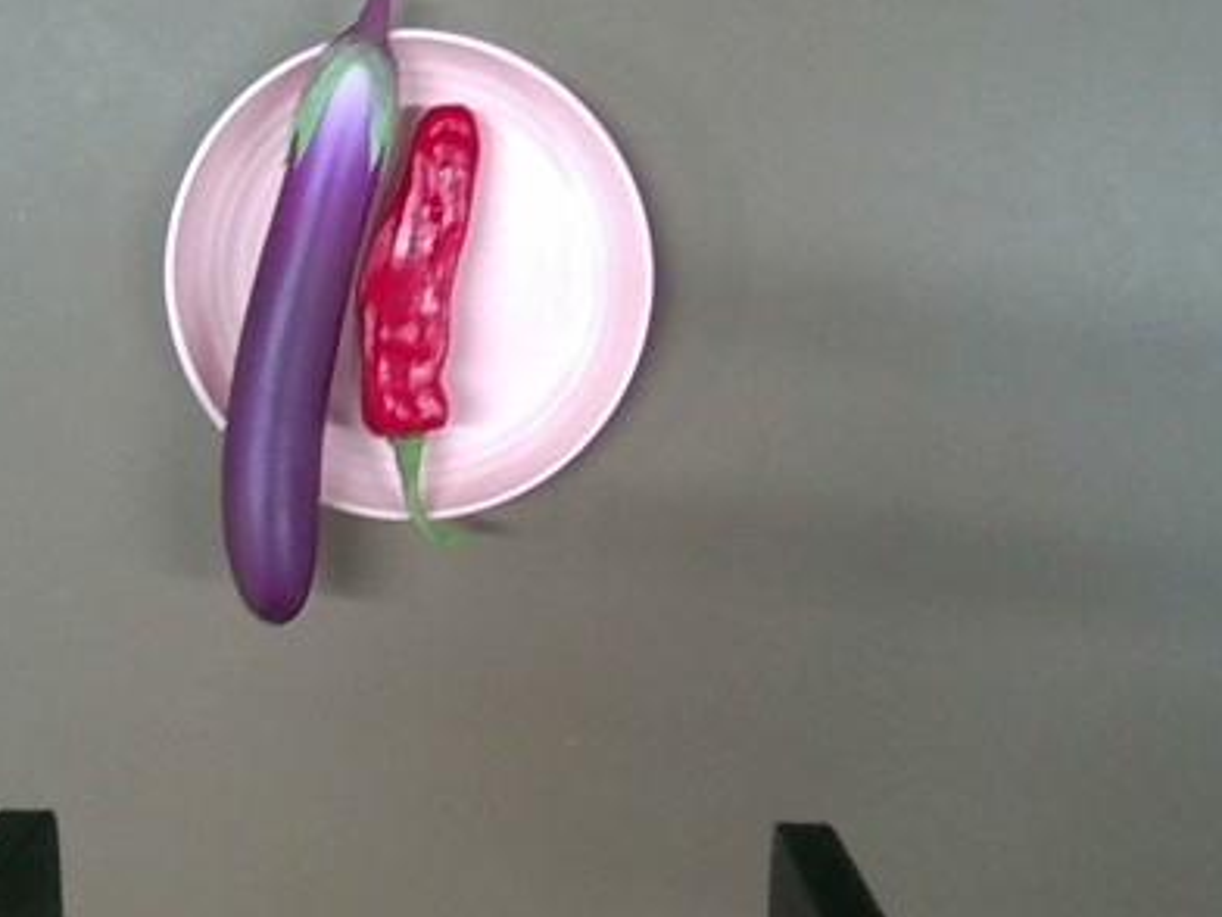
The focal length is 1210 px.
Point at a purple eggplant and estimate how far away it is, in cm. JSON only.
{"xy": [297, 329], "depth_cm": 45.7}
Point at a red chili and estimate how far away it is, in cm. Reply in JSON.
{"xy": [416, 272], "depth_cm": 47.3}
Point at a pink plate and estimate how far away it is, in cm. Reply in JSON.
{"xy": [562, 266], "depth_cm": 51.0}
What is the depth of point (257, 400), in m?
0.460
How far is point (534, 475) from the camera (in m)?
0.508
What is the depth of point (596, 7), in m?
0.495
